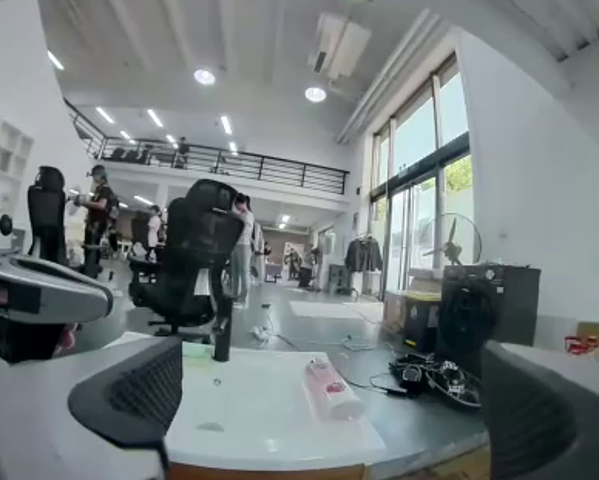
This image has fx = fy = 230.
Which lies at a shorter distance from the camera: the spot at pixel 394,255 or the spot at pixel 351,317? The spot at pixel 351,317 sits closer.
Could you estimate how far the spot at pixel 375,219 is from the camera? It's about 6.11 m away.
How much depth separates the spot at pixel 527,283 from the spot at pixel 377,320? About 2.22 m further away.
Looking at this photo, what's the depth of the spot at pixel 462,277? Somewhere near 1.59 m.
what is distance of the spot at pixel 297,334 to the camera Looks like 2.52 m.
